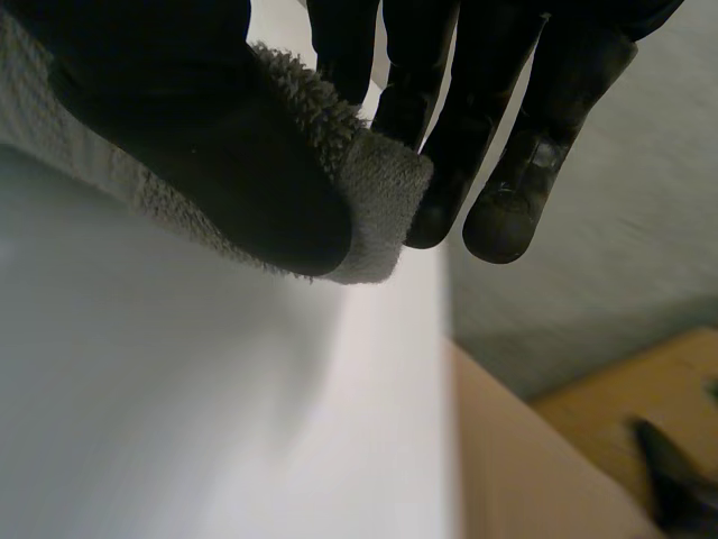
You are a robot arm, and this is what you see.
Query: Is the separation between point [526, 366] and the camera under 0.45 m?
Result: No.
Query: Point [383, 352] or point [686, 259]: which one is nearer the camera?
Result: point [383, 352]
Query: Now find how far point [710, 220] is from point [625, 139]. In metres, please. Leave out the unit.
Result: 0.195
Query: which one is more distant point [668, 83] or point [710, 220]
Result: point [710, 220]
Query: How far does the camera sit from point [573, 377]? In metres, please. Leave out the unit.
Result: 0.933
